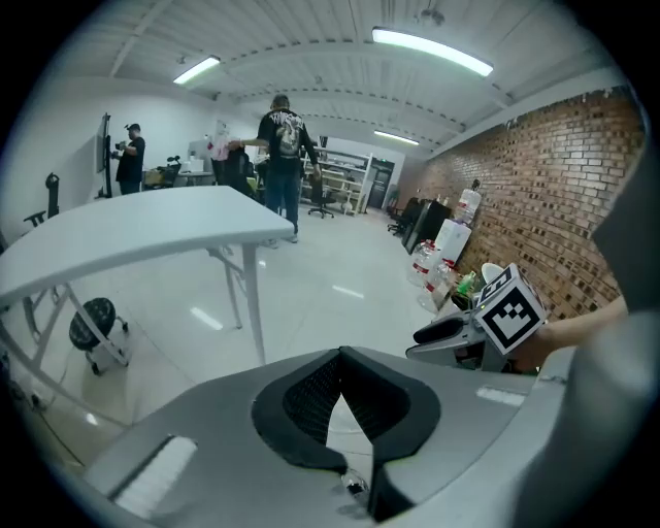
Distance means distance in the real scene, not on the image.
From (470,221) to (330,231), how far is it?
206.0 centimetres

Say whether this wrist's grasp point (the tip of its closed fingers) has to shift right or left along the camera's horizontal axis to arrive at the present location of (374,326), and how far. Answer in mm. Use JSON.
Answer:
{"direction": "right", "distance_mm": 288}

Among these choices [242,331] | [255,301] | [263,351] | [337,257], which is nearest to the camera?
[255,301]

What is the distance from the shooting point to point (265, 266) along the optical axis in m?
1.353

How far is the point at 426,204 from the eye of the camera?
90.94 inches

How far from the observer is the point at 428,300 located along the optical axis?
50.28 inches

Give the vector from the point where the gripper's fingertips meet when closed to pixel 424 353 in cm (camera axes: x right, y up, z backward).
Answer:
(12.7, -7.4, -8.1)

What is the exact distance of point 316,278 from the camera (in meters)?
1.366

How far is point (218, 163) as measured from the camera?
3.891ft

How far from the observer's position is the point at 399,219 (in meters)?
3.619

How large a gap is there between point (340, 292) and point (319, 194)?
2.848m

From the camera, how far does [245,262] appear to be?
320 millimetres

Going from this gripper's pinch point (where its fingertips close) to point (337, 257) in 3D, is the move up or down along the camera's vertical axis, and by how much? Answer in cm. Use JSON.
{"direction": "up", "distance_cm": 15.7}

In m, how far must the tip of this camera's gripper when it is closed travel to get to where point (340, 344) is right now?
0.833

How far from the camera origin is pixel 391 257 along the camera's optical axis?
225.9cm

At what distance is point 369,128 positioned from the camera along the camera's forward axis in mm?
3355

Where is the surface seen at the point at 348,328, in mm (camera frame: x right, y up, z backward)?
(102, -403, -959)

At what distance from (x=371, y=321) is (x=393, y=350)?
25.2cm

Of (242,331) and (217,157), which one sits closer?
(242,331)

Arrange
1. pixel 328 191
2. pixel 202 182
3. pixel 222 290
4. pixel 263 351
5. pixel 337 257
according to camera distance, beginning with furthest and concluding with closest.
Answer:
pixel 328 191, pixel 202 182, pixel 337 257, pixel 222 290, pixel 263 351

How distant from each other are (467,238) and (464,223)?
19.6 cm

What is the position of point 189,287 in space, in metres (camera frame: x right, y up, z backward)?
(-1.032, -0.154, -0.888)

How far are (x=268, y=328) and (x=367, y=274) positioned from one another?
44.56 inches

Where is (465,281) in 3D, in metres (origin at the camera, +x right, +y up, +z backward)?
(1.136, -0.128, -1.086)

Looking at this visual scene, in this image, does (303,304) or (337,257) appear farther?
(337,257)

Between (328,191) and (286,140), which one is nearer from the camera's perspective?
(286,140)

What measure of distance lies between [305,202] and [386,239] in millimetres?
2858
